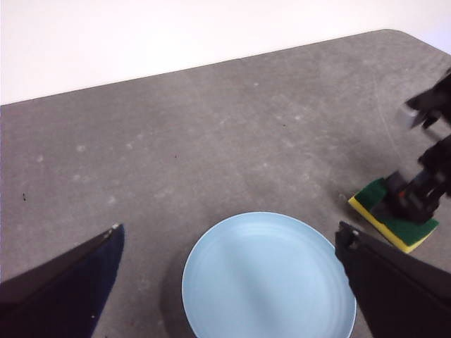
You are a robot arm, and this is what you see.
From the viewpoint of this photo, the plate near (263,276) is 40.4 centimeters away.
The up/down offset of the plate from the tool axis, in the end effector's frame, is 19.6 centimeters down.
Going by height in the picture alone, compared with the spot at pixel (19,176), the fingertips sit lower.
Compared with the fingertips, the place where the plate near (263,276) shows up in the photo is lower.
